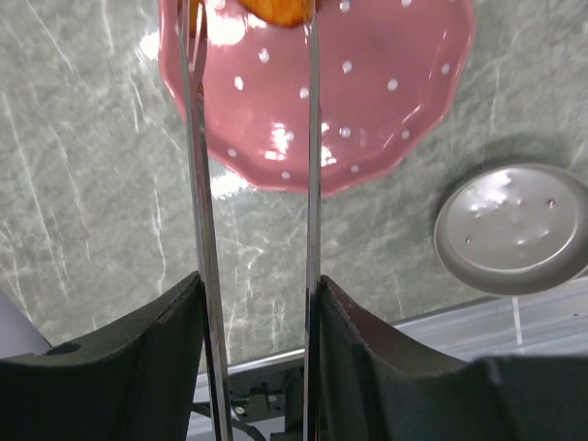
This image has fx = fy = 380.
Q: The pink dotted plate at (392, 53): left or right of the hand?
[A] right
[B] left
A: A
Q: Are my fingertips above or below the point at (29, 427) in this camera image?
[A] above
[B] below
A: A
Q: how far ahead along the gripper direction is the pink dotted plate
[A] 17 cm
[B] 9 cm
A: A
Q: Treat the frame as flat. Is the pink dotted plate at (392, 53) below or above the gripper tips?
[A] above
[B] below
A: A
